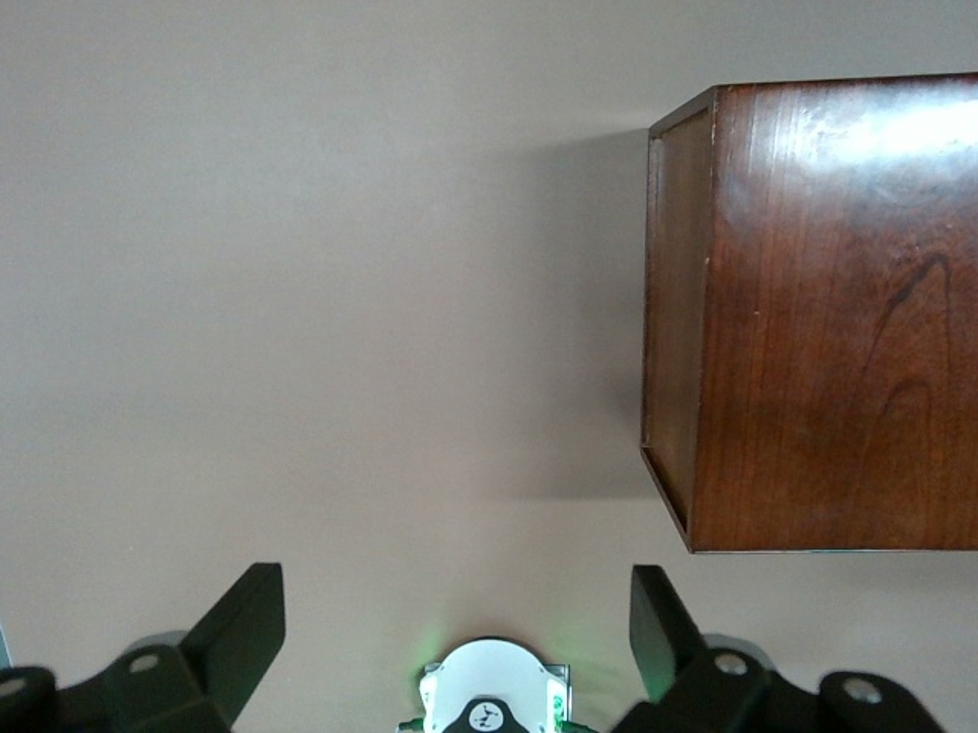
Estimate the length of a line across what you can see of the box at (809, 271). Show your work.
True size: about 34.0 cm
Edge pixels: (809, 83), (809, 548)
Apparent size = 548 - 83 = 465 px
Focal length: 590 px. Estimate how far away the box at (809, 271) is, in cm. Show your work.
Distance = focal length * true size / apparent size = 590 * 34.0 / 465 = 43.1 cm
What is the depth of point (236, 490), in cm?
71.6
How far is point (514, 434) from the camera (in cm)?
68.0
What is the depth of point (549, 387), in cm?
66.3
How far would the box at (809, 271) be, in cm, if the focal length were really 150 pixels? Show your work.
Distance = focal length * true size / apparent size = 150 * 34.0 / 465 = 11.0 cm
